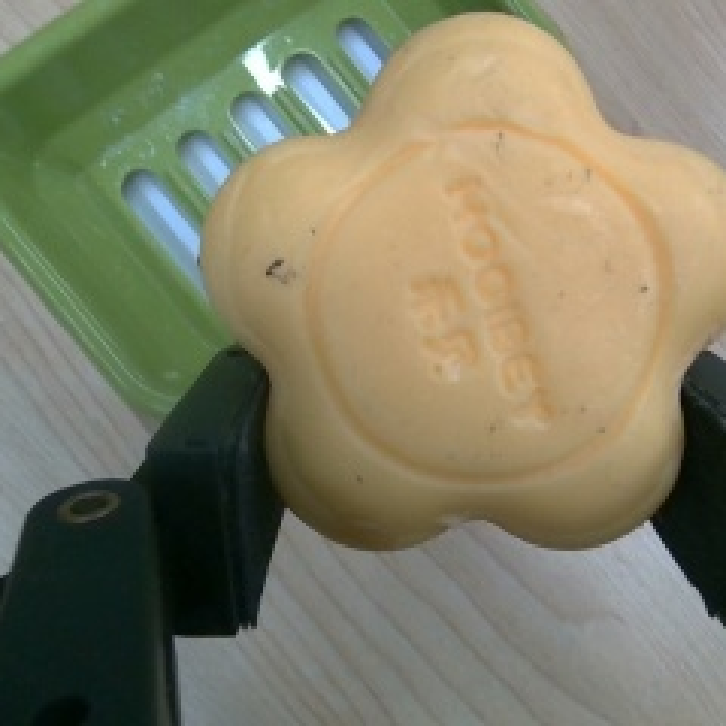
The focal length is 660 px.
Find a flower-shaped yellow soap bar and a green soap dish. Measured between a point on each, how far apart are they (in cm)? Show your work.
Flower-shaped yellow soap bar: pixel (479, 258), depth ≈ 6.6 cm
Green soap dish: pixel (104, 125), depth ≈ 15.8 cm
Difference across the image ≈ 9.5 cm
Depth difference = 15.8 - 6.6 = 9.2 cm
Total distance = sqrt(difference across the image^2 + depth difference^2) = sqrt(9.5^2 + 9.2^2) = 13.2 cm
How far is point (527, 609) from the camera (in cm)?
17.6
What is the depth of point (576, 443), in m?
0.07
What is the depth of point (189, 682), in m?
0.17
